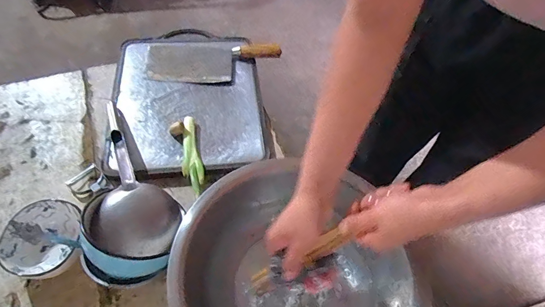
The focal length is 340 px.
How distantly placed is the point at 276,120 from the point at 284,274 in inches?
38.09

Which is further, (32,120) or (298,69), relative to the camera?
(298,69)

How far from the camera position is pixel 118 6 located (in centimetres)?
176.1

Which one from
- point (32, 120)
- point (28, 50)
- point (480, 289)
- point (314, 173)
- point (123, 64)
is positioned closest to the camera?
point (314, 173)

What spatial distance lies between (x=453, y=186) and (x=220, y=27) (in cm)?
150.1

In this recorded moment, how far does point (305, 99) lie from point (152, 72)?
2.656ft

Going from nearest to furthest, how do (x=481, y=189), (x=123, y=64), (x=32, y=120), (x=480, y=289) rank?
(x=481, y=189) → (x=32, y=120) → (x=123, y=64) → (x=480, y=289)

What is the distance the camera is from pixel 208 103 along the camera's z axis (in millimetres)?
699

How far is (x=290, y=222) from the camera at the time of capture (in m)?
0.414

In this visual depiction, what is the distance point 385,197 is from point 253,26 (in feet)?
4.960

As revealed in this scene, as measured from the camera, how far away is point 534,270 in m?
1.111

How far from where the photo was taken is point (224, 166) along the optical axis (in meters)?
0.620

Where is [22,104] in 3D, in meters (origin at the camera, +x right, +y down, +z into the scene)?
(-0.495, -0.096, 0.670)

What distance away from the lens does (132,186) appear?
482 millimetres

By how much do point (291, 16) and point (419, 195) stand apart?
5.322 ft

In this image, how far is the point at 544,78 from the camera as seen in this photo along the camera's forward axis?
0.424 meters

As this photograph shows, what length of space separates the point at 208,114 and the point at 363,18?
403 millimetres

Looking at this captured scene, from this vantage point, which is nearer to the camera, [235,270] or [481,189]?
[481,189]

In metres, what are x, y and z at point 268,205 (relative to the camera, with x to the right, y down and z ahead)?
(-0.007, 0.083, 0.536)

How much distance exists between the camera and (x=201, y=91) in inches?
28.04

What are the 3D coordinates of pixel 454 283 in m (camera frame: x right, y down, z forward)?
(0.570, 0.406, 1.060)

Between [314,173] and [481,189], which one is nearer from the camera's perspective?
[481,189]

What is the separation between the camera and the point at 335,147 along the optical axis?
16.05 inches
